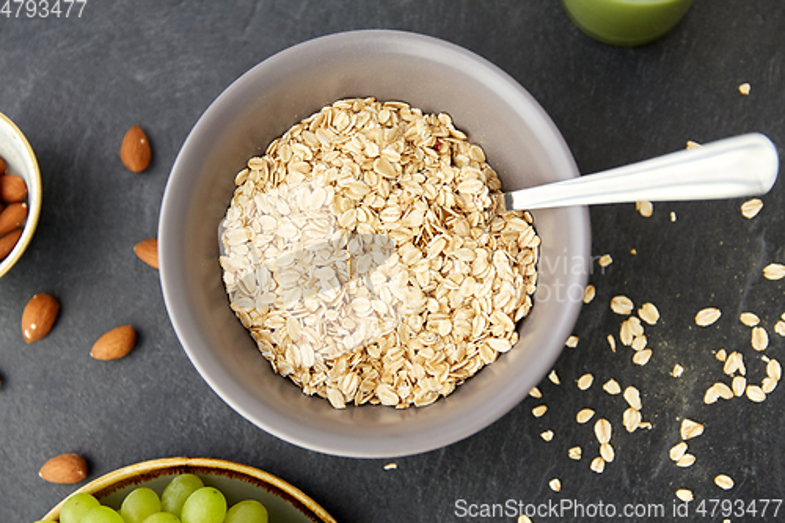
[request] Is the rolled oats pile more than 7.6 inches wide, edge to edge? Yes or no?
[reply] no
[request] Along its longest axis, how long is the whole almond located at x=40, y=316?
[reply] 0.9 inches
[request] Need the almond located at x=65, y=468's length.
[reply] 0.9 inches
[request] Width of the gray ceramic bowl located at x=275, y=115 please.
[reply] 6.6 inches
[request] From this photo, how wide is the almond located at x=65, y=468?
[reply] 0.5 inches
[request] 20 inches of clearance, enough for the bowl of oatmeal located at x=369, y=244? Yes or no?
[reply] yes
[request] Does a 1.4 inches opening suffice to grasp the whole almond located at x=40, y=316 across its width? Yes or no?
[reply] yes
